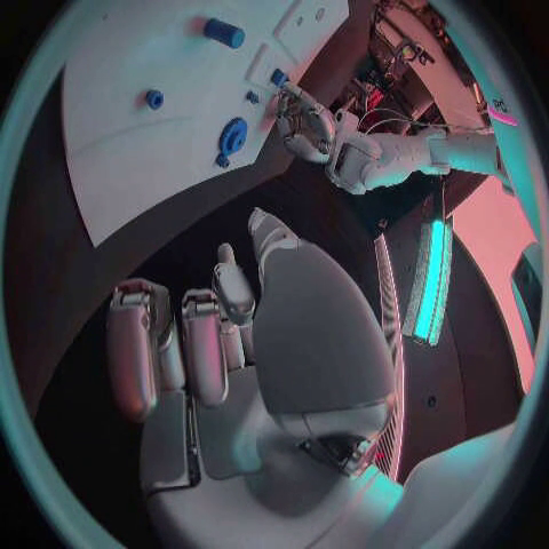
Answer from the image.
Input: What's the z-distance of the spot at 252,126 from the camera?
A) 0.387 m B) 0.255 m C) 0.588 m D) 0.893 m
Output: B)
Input: how far away is the spot at 189,211 from the camera in this shot
A) 0.288 m B) 0.136 m
Output: A)
Input: Give me the range from the camera to the spot at 195,174.
A) 0.350 m B) 0.224 m C) 0.547 m D) 0.143 m
Output: B)
Input: Is the spot at 148,189 set back farther from the camera than the spot at 256,150?
A) Yes B) No
Output: B)
Input: What is the distance between the spot at 196,196 and the spot at 195,174, measured point to point?
A) 0.035 m B) 0.057 m
Output: B)
